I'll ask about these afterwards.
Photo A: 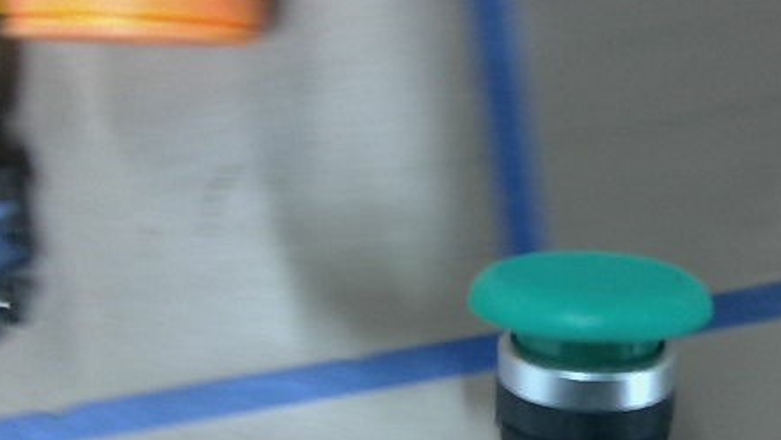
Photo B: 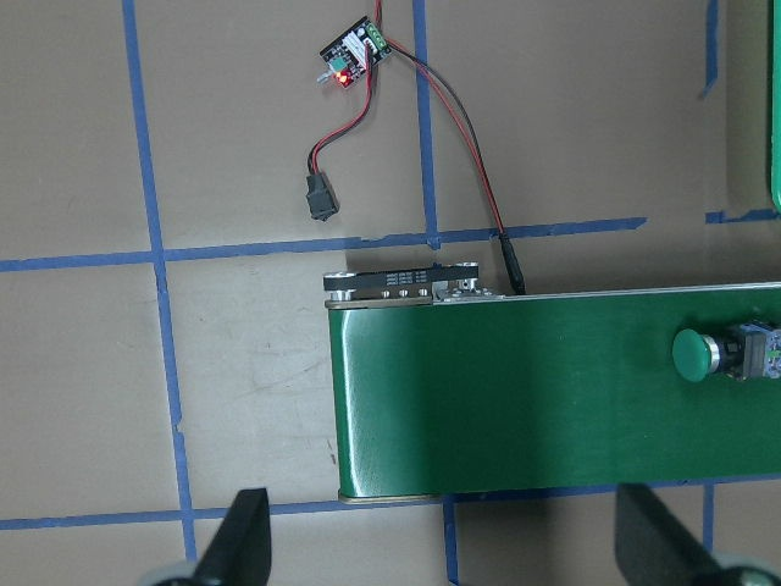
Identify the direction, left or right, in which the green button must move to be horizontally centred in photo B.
left
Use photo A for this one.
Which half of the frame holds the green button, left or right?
right
